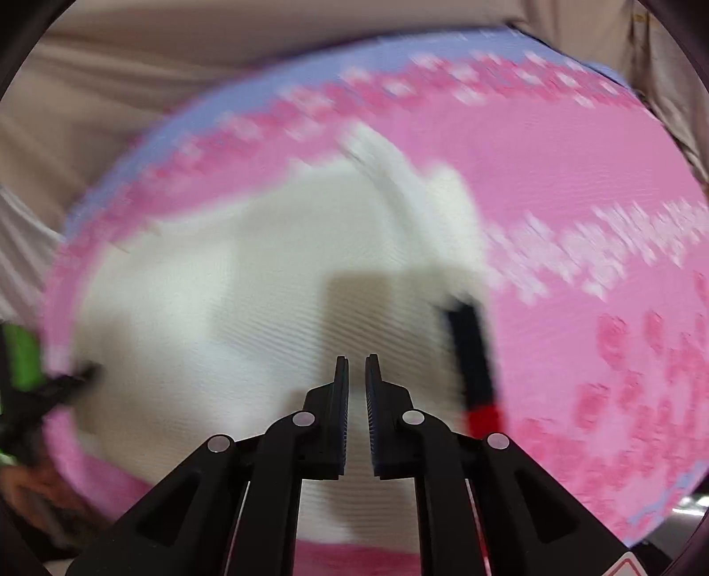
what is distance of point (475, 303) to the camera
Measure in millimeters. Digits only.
166
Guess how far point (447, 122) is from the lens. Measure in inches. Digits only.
9.1
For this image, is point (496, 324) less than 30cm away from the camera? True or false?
true
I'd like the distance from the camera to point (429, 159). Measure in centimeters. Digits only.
21.8
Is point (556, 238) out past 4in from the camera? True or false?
true
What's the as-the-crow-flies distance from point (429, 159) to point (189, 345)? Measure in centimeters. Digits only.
27.1
